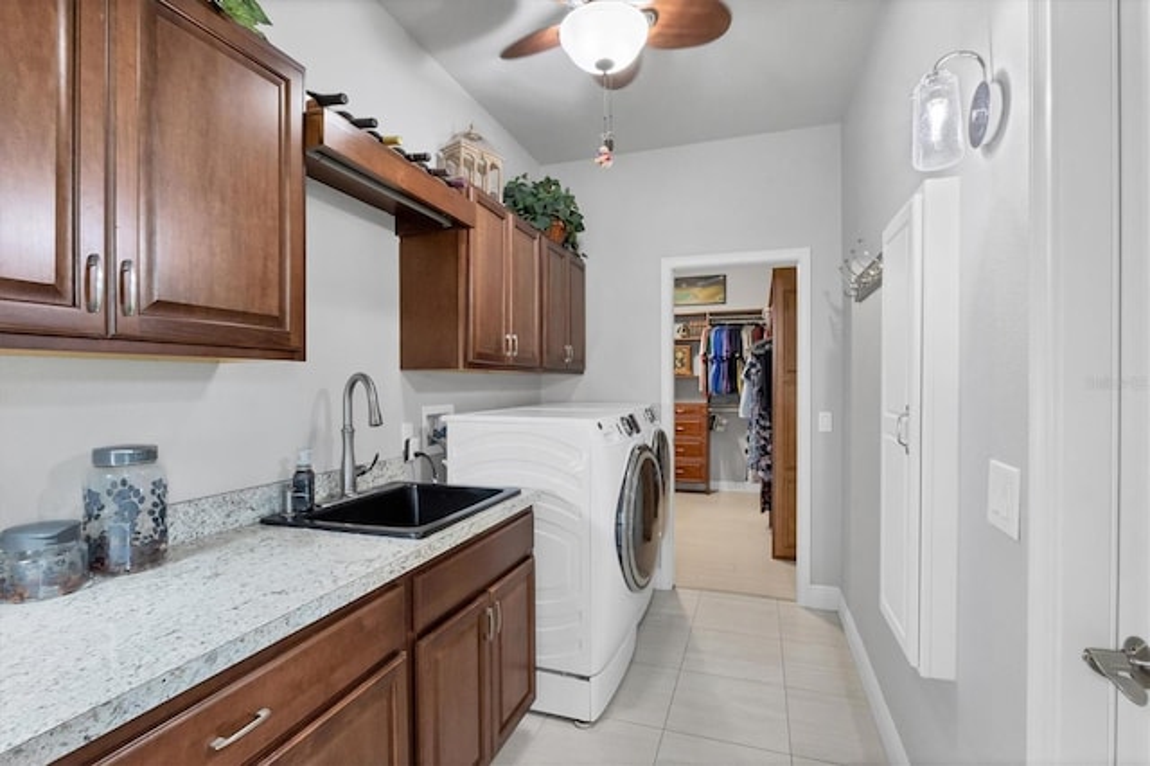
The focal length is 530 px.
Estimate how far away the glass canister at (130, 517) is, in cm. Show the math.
Edge pixels: (124, 444), (123, 574)
Real size ≈ 28.2 cm
Size in the image = √((124 - 123)² + (574 - 444)²) = 130 px
Distance from the camera = focal length × real size / size in the image = 530 × 28.2 / 130 = 115.0 cm
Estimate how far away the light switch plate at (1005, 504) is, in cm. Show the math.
Edge pixels: (1004, 462), (1003, 532)
Real size ≈ 14.1 cm
Size in the image = √((1004 - 1003)² + (532 - 462)²) = 70 px
Distance from the camera = focal length × real size / size in the image = 530 × 14.1 / 70 = 106.8 cm
